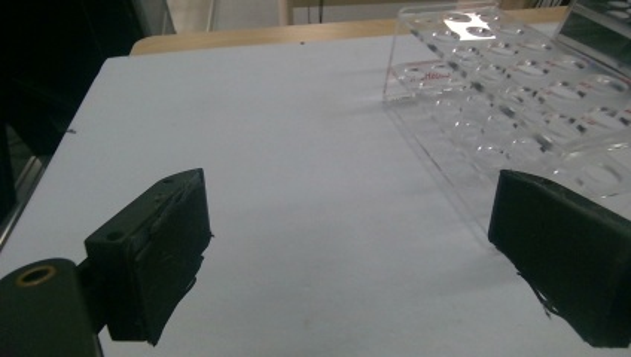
Say the depth of the surface at (348, 302).
A: 16 cm
B: 31 cm
A: 16 cm
Let me check the distance from the surface at (343, 170) to the surface at (575, 269).
A: 15 cm
B: 7 cm
A: 15 cm
I want to know how far the surface at (460, 314) is from the camera.
A: 6 cm
B: 11 cm
C: 15 cm
D: 8 cm
C: 15 cm
Could you check if the surface at (575, 269) is closer to the camera than 20 cm?
A: Yes
B: No
A: Yes
